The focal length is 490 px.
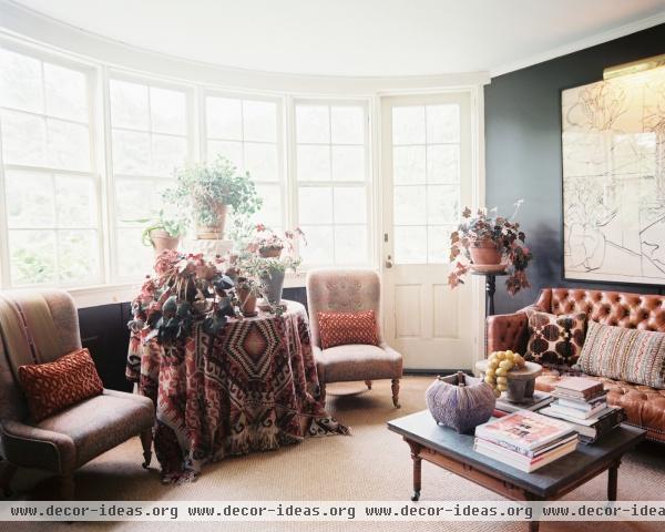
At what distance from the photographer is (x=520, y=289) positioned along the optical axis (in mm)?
4055

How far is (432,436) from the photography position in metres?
2.24

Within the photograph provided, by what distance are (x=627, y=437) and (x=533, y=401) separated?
1.39ft

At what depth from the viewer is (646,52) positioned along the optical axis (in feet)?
11.3

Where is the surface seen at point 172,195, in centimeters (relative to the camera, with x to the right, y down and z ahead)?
(-119, -52, 366)

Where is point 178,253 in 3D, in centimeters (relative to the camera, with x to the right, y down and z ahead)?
(-94, -8, 303)

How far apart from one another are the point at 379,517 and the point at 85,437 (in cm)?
145

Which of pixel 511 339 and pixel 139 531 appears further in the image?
pixel 511 339

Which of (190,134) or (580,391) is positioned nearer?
(580,391)

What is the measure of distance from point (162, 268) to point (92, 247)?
1070 millimetres

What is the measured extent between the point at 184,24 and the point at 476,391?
297 cm

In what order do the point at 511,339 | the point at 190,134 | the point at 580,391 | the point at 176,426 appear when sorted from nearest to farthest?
the point at 580,391
the point at 176,426
the point at 511,339
the point at 190,134

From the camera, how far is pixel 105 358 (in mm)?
3559

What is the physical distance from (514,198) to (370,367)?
2.02 meters

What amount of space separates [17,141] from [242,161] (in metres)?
1.75

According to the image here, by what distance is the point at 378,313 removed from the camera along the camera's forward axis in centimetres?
414

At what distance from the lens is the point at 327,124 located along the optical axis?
466cm

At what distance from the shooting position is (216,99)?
435 cm

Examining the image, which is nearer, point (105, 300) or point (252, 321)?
point (252, 321)

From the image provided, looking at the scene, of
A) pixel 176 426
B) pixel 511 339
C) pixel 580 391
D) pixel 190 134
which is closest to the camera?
pixel 580 391

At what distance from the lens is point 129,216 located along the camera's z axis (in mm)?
3871

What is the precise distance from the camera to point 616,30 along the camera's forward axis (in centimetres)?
354

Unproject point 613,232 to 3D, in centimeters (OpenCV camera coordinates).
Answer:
(208, -25, 366)
